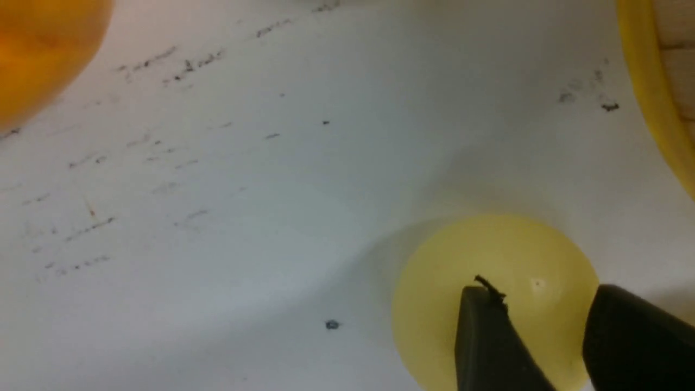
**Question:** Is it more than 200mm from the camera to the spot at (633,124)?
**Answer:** no

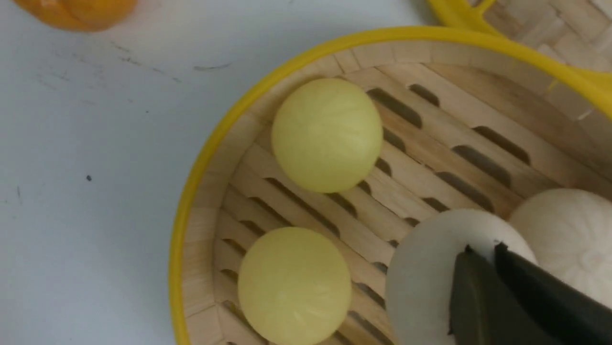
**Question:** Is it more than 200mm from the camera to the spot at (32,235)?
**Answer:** yes

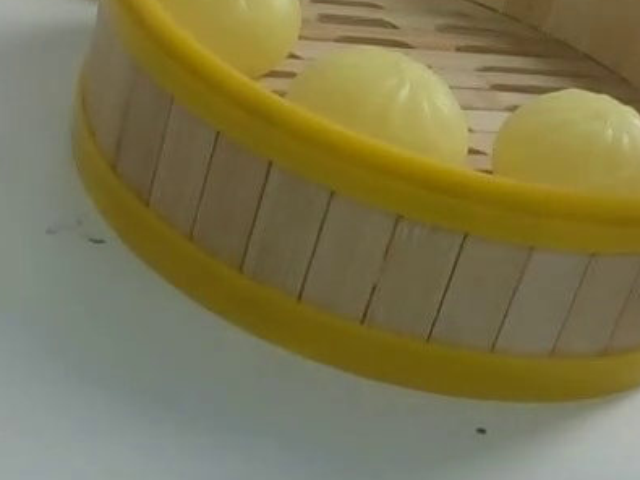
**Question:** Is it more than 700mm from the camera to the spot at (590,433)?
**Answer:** no

